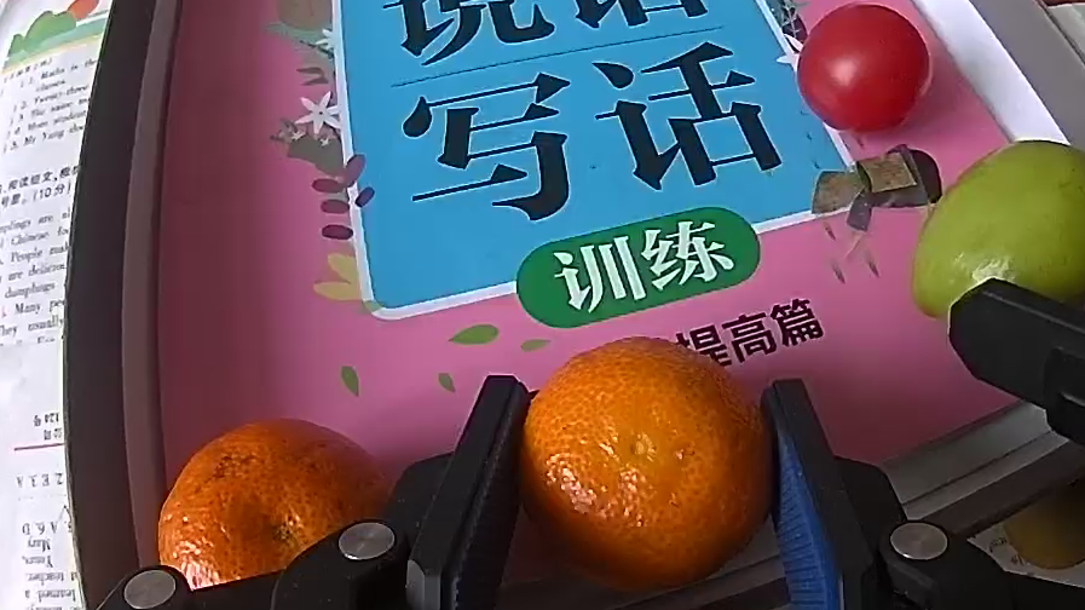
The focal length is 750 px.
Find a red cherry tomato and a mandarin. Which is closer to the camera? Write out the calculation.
Red cherry tomato: at (864, 58), depth ≈ 16.1 cm
Mandarin: at (650, 458), depth ≈ 9.7 cm
Comparison: 9.7 < 16.1
Closer to the camera: mandarin
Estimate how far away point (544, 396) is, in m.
0.11
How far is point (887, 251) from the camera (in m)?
0.16
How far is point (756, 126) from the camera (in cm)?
17.7
